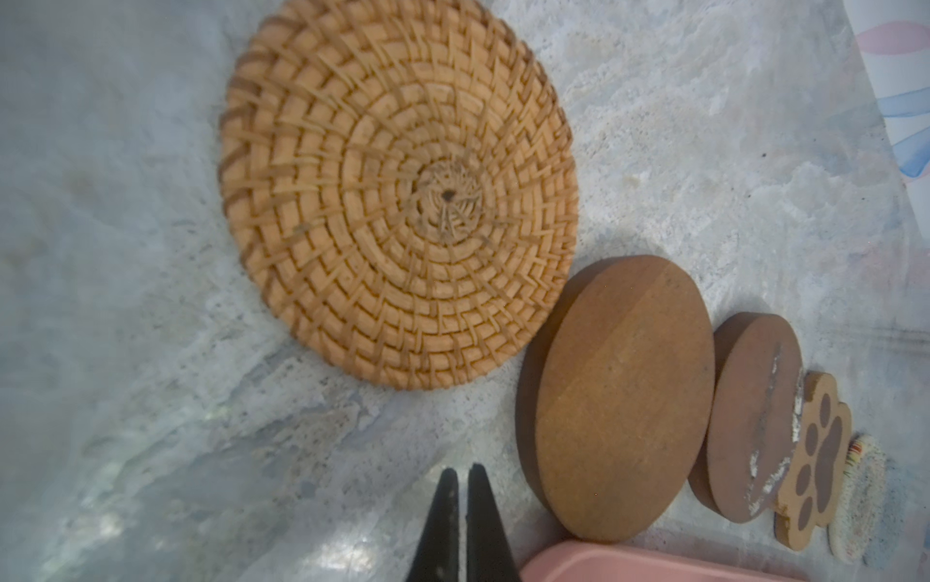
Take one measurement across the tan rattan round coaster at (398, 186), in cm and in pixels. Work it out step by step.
Actual span ~ 10.2 cm
Edge pixels: (222, 194), (576, 194)
Span in pixels = 576 - 222 = 354 px
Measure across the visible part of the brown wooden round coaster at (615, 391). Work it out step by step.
Actual span ~ 10.1 cm
Edge pixels: (587, 539), (640, 256)
Span in pixels = sqrt((640 - 587)**2 + (539 - 256)**2) = 288 px
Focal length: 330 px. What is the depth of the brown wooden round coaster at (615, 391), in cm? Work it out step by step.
Distance = focal length * actual span / span in pixels = 330 * 10.1 / 288 = 11.6 cm
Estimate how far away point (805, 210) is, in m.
0.206
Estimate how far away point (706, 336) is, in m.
0.144
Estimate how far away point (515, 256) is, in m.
0.103
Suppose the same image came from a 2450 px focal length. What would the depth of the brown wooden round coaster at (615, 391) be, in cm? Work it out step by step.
Distance = focal length * actual span / span in pixels = 2450 * 10.1 / 288 = 85.9 cm
